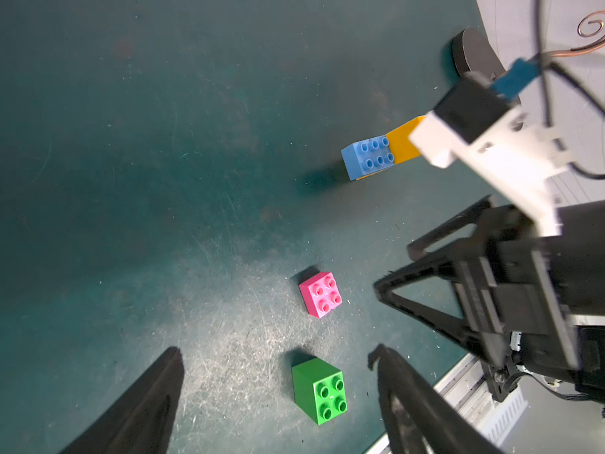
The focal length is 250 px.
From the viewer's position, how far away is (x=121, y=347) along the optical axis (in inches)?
6.92

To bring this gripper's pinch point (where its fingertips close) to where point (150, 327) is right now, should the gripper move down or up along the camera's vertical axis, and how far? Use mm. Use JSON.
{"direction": "down", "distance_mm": 24}

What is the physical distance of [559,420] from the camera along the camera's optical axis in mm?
484

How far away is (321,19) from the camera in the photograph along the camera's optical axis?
323mm

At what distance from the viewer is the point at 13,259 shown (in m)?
0.150

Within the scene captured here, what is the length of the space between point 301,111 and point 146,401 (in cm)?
28.1

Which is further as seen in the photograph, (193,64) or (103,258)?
(193,64)

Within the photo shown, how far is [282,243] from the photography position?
0.837ft

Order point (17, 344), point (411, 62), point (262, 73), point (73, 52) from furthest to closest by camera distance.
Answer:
point (411, 62) → point (262, 73) → point (73, 52) → point (17, 344)

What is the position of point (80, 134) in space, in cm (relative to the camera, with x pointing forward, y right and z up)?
(17.7, -16.9, 6.6)

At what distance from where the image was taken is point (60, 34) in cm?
17.7

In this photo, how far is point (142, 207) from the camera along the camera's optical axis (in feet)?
0.634

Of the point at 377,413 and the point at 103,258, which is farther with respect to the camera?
the point at 377,413

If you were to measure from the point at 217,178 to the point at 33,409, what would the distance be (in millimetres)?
194

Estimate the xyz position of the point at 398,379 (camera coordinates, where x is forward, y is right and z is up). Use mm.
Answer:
(85, 30, -45)

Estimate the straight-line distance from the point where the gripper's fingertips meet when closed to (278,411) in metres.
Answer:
0.175

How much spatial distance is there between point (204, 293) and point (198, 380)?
0.210ft

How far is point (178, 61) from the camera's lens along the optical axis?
222mm

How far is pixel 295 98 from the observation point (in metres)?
0.286

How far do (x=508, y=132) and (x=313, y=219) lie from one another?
172 millimetres

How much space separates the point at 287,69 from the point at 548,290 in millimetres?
282

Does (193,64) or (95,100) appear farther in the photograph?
(193,64)

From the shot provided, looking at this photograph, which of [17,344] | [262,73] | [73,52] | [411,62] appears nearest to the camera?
[17,344]

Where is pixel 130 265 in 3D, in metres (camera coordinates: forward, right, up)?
(0.184, -0.133, -0.027)

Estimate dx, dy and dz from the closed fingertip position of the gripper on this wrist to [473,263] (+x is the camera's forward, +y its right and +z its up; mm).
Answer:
(51, 100, 30)

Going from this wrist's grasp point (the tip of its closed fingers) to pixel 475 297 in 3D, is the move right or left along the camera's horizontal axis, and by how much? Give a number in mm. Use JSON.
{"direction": "right", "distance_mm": 104}

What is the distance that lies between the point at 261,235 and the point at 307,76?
18.9 centimetres
